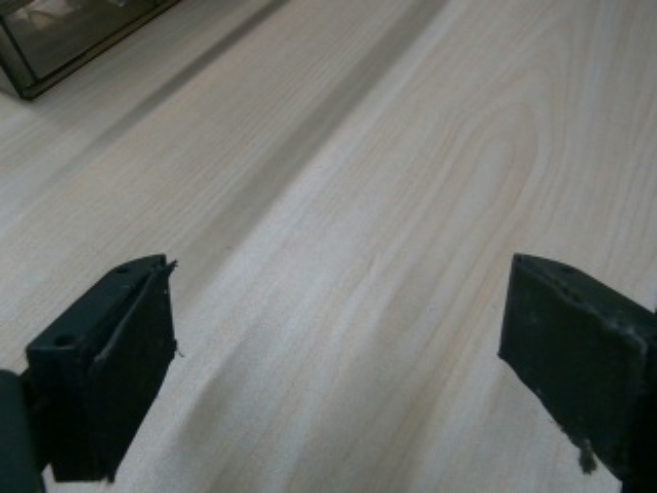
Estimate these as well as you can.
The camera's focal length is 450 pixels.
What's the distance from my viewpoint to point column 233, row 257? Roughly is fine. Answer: 6 inches or so.
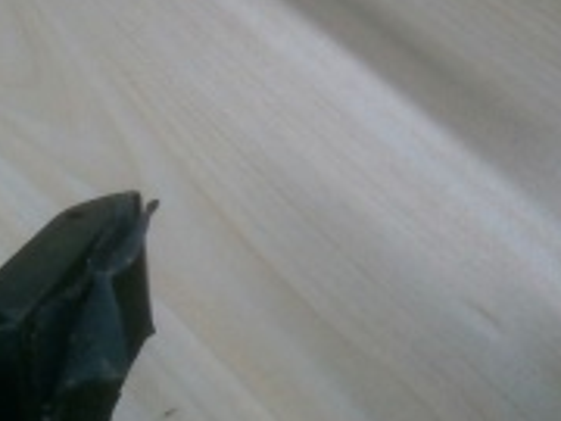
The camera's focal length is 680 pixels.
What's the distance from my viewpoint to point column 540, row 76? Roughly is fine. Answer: 6 inches or so.
